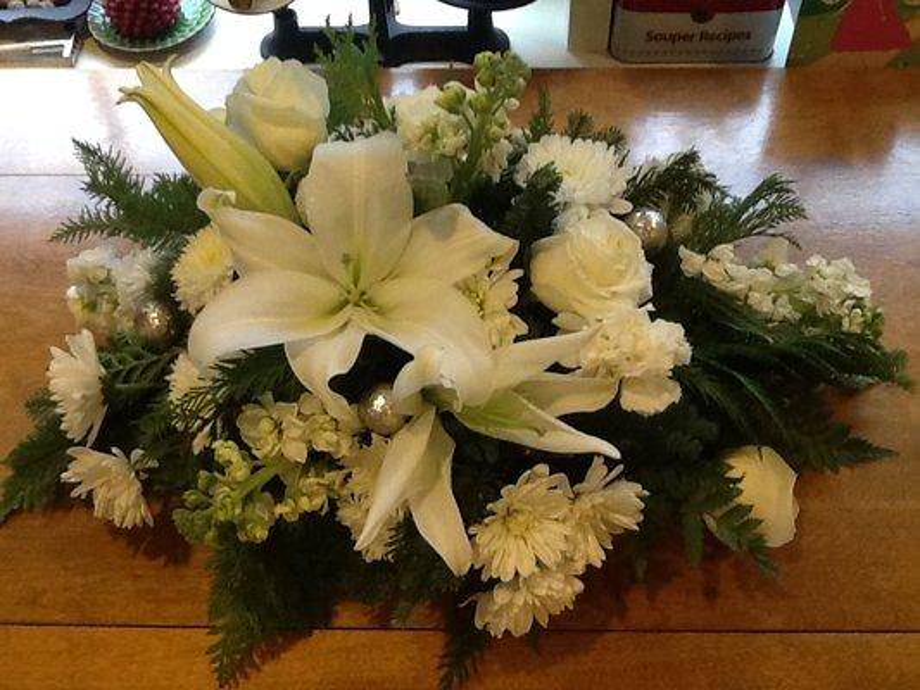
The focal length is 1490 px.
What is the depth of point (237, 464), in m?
0.813
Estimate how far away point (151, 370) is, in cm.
94.0
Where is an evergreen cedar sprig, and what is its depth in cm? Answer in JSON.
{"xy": [132, 204], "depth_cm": 92.2}
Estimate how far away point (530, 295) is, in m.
0.875
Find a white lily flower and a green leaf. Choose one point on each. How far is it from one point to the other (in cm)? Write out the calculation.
White lily flower: pixel (351, 275), depth ≈ 81.5 cm
Green leaf: pixel (273, 589), depth ≈ 87.8 cm
Difference across the image ≈ 18.9 cm
Depth difference = 87.8 − 81.5 = 6.3 cm
Distance = √(difference across the image² + depth difference²) = √(18.9² + 6.3²) = 19.9 cm
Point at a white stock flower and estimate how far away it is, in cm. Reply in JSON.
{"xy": [787, 285], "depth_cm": 93.1}
